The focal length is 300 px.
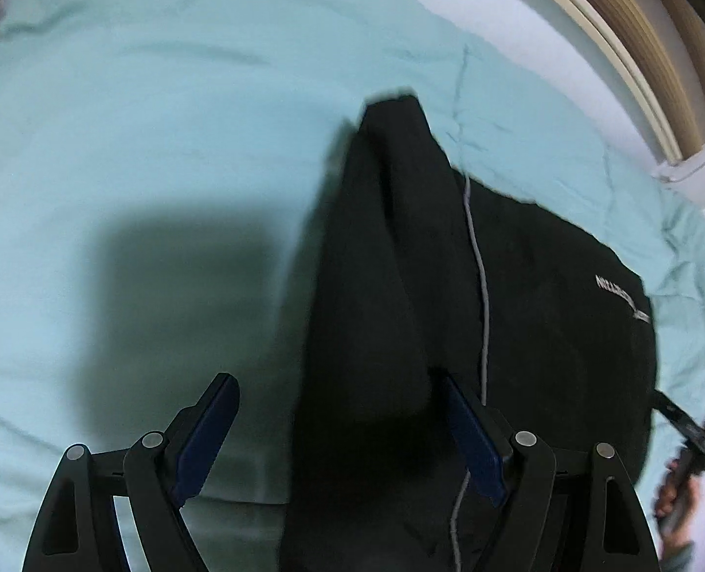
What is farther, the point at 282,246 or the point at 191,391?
the point at 282,246

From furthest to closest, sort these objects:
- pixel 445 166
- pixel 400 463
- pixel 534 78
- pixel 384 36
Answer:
1. pixel 534 78
2. pixel 384 36
3. pixel 445 166
4. pixel 400 463

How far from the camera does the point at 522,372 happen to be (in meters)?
0.139

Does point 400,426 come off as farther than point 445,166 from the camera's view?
No

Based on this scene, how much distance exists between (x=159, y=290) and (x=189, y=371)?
0.115ft

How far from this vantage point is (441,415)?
0.111 metres

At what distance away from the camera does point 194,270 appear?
11.4cm

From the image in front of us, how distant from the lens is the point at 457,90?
264 millimetres

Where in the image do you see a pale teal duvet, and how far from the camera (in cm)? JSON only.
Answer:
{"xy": [128, 107], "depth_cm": 11.3}

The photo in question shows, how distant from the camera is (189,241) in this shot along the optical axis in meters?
0.115

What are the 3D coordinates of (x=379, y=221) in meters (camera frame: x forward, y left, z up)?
(0.135, -0.012, 0.029)

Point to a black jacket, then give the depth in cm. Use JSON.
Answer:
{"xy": [544, 303], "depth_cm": 16.2}

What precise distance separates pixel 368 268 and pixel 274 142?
90mm

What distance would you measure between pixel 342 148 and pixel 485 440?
0.548ft

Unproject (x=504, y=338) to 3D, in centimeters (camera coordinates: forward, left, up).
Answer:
(14.4, -8.0, -2.7)

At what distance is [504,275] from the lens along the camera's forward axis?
161 millimetres

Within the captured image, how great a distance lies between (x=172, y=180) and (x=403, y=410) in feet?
0.468

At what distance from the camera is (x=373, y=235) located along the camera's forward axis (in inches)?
5.20

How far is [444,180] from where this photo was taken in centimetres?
15.4
